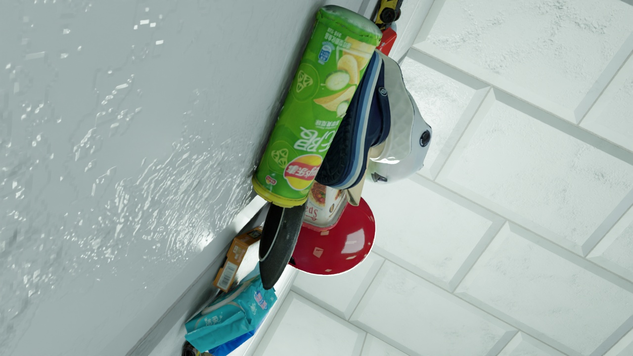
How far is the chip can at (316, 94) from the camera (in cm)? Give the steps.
Opposite edges: (354, 12), (267, 201)
Actual size across the line of sight ~ 23.0 cm
Apparent size = sqrt((354 - 267)**2 + (201 - 12)**2) = 208 px
Focal length ~ 450 px
Depth = focal length * actual size / apparent size = 450 * 23.0 / 208 = 49.8 cm
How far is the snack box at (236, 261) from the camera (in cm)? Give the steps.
Opposite edges: (258, 226), (220, 290)
Actual size across the line of sight ~ 11.4 cm
Apparent size = sqrt((258 - 220)**2 + (290 - 226)**2) = 74 px
Depth = focal length * actual size / apparent size = 450 * 11.4 / 74 = 69.3 cm
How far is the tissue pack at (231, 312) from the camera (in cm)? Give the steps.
Opposite edges: (193, 347), (273, 288)
Actual size across the line of sight ~ 14.0 cm
Apparent size = sqrt((273 - 193)**2 + (347 - 288)**2) = 99 px
Depth = focal length * actual size / apparent size = 450 * 14.0 / 99 = 63.6 cm
